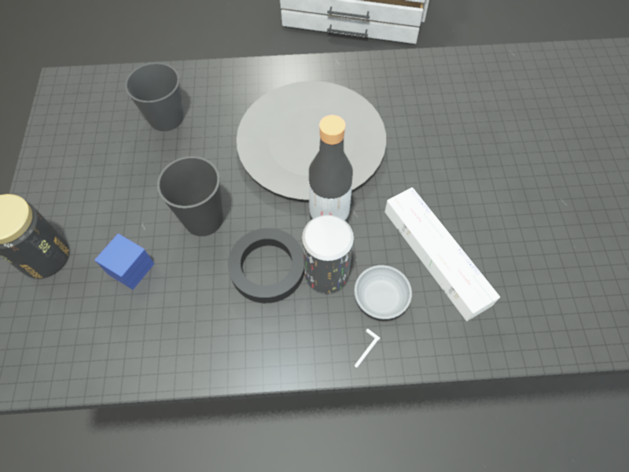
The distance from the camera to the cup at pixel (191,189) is 78.1 cm.
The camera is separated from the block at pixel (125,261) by 71.5 cm.
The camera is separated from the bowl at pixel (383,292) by 73.9 cm.
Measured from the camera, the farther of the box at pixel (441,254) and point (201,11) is point (201,11).
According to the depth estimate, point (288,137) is 87.5 cm from the camera.
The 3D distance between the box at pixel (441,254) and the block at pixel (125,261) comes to 45.2 cm.
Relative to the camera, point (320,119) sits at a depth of 89.4 cm.
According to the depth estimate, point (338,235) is 65.0 cm from the camera.
